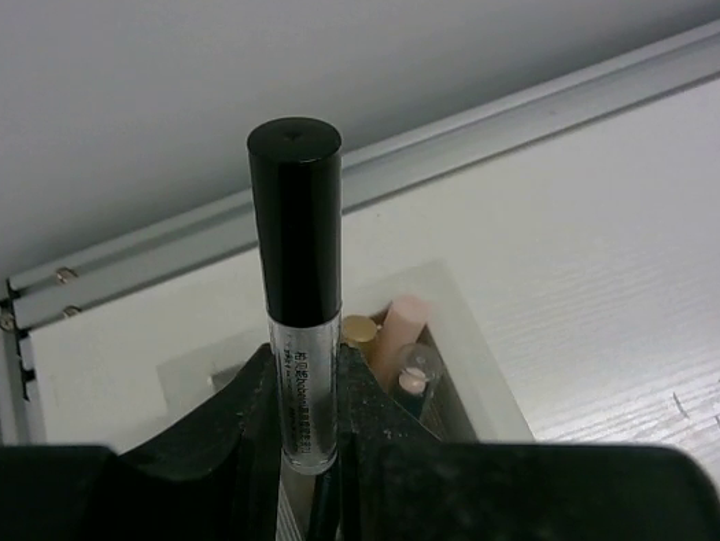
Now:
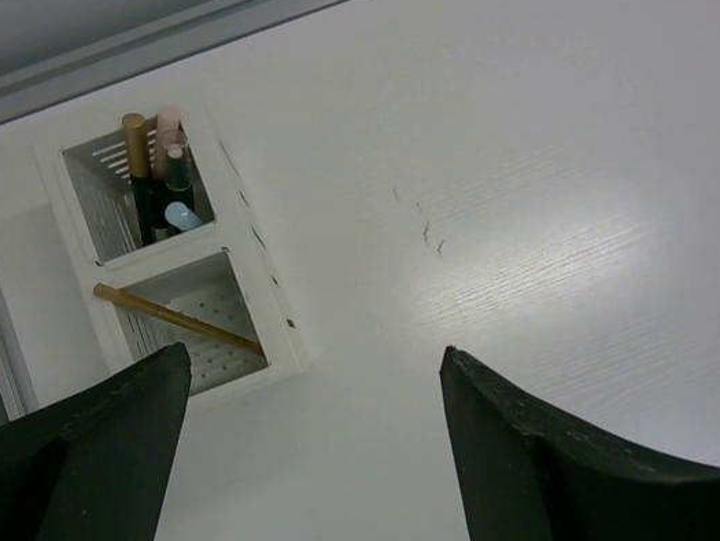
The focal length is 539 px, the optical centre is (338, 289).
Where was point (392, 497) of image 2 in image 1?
out of view
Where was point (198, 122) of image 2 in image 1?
[452, 320]
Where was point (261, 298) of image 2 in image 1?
out of view
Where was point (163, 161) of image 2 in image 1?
[391, 394]
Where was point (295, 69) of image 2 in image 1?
[497, 225]
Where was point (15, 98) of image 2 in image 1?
[114, 271]
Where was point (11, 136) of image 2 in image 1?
[105, 323]
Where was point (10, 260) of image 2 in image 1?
hidden
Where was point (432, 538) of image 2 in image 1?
out of view
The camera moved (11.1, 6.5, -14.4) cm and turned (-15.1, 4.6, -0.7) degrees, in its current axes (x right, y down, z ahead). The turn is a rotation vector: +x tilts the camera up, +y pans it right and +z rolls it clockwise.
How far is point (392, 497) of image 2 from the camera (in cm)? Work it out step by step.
Same point in image 1: out of view, so can't triangulate
Estimated depth ≈ 43.3 cm
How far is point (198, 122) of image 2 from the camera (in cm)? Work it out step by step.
Same point in image 1: (452, 320)
Lens distortion: small
With the camera's turn undone = (452, 320) rotated by (15.1, -4.6, 0.7) degrees = (409, 178)
Shift in x = 409 - 198 = 211 px
Pixels from centre = 409 - 338 = 71 px
Depth = (focal length · move right - pixels from centre · move ahead) / shift = (539 · 11.1 - 71 · (-14.4)) / 211 = (5982.9 - (-1022.4)) / 211 = 7005.3 / 211 = 33.2 cm
